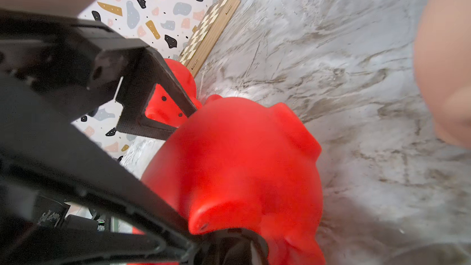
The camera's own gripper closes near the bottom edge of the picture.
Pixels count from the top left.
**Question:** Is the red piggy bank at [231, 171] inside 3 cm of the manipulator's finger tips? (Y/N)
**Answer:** N

